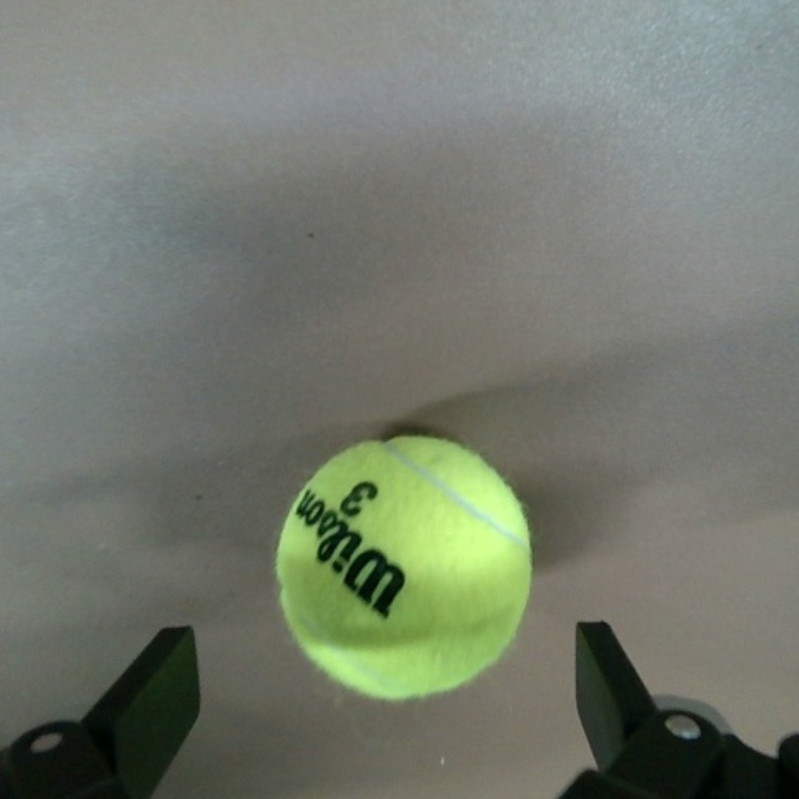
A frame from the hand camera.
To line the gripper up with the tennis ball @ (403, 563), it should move 0.5 centimeters to the right and 2.4 centimeters up.
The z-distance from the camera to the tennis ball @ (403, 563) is 14.8 centimeters.
